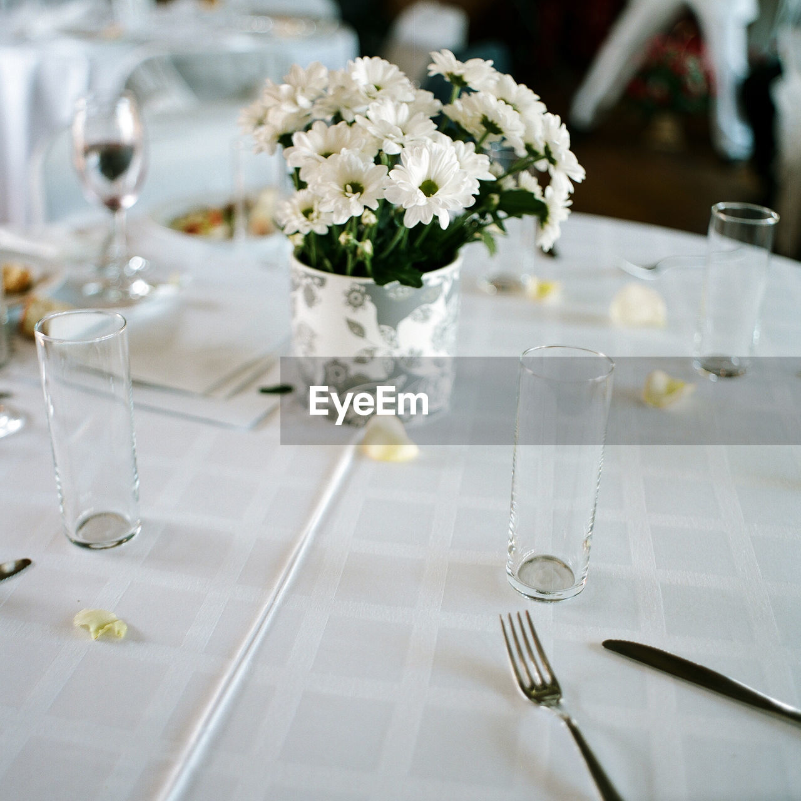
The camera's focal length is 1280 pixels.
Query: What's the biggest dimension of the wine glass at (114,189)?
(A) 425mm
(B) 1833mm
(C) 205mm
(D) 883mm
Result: (C)
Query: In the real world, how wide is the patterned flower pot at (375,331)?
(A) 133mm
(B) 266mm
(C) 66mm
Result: (A)
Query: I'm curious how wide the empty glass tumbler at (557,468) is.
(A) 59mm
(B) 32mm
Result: (A)
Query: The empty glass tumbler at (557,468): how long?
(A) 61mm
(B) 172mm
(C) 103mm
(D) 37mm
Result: (B)
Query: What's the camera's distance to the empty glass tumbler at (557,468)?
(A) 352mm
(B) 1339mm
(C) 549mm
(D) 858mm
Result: (D)
